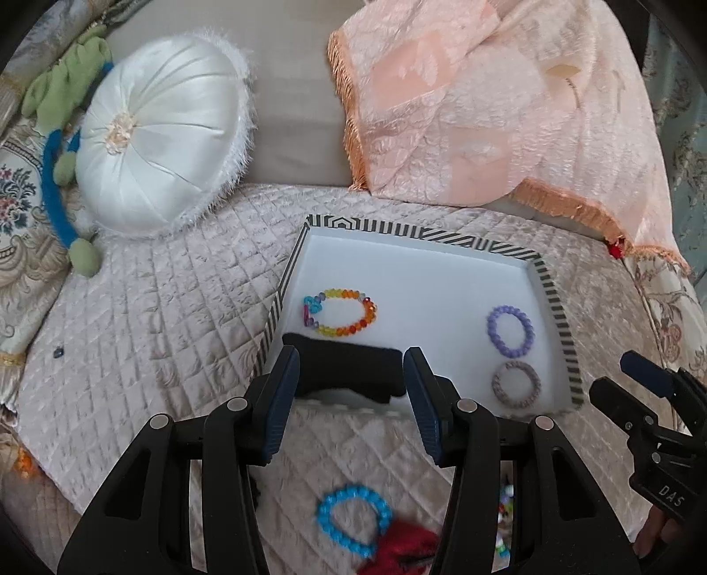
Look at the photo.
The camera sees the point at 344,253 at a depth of 13.5 in.
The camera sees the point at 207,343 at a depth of 10.3 in.
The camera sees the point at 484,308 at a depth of 11.7 in.
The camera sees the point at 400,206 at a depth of 16.8 in.
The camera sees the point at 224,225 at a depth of 15.0 in.
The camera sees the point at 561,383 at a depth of 8.9 in.
